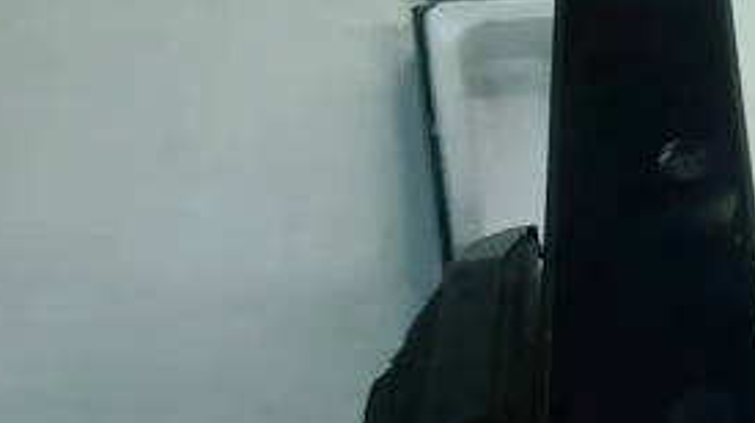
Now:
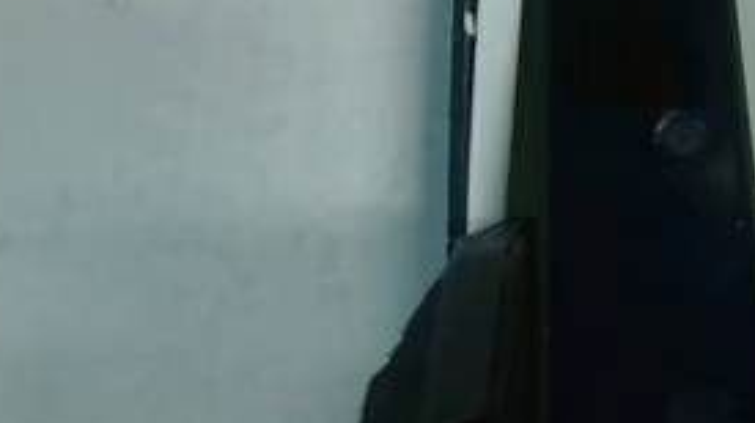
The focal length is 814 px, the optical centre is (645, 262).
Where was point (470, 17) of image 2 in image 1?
[434, 127]
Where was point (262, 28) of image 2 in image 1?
[281, 157]
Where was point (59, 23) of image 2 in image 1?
[132, 171]
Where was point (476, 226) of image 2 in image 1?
[458, 256]
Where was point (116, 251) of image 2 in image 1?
[189, 325]
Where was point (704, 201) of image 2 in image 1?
moved
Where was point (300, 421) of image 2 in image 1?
out of view
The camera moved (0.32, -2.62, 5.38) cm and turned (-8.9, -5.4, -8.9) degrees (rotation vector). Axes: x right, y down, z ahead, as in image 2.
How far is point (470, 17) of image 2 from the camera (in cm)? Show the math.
Match in image 1: (434, 127)
Lens distortion: small
Without the rotation = (434, 127) rotated by (8.9, 5.4, 8.9) degrees = (541, -30)
Parallax in x = 541 − 470 = 71 px
Pixels from centre = 541 − 645 = -104 px
Depth = (focal length × move right − pixels from centre × move ahead) / parallax = (814 × 0.32 − (-104) × 5.38) / 71 = (260.48 − (-559.52)) / 71 = 820 / 71 = 11.5 cm
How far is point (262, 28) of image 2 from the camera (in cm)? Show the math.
Match in image 1: (281, 157)
Lens distortion: small
Without the rotation = (281, 157) rotated by (8.9, 5.4, 8.9) degrees = (388, -19)
Parallax in x = 388 − 262 = 126 px
Pixels from centre = 388 − 645 = -257 px
Depth = (focal length × move right − pixels from centre × move ahead) / parallax = (814 × 0.32 − (-257) × 5.38) / 126 = (260.48 − (-1382.66)) / 126 = 1643.14 / 126 = 13.0 cm
